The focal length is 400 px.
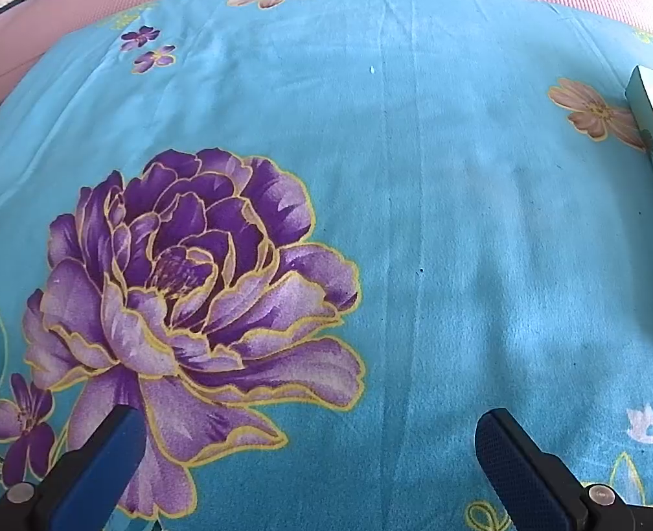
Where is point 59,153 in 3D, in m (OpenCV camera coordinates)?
(-0.192, -0.085, 0.234)

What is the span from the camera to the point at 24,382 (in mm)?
154

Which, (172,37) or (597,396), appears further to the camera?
(172,37)

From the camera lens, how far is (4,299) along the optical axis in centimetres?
17.6

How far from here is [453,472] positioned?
0.13 metres

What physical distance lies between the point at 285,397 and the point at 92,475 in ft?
0.28

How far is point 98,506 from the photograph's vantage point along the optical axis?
0.07 metres

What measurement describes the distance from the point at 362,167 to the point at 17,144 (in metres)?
0.28

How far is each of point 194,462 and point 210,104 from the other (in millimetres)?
216

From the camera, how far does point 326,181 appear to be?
197mm

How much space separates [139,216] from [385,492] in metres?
0.18

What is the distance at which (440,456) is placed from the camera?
0.426 feet

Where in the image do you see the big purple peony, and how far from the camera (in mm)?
[184, 283], 172 mm

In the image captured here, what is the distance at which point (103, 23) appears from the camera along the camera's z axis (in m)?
0.35

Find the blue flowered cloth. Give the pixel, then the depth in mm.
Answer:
[430, 158], 202 mm

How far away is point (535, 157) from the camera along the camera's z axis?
200 millimetres

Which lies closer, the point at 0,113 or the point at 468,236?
the point at 468,236

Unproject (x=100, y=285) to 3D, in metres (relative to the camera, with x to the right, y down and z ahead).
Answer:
(-0.113, 0.009, 0.176)

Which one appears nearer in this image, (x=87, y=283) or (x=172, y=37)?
(x=87, y=283)
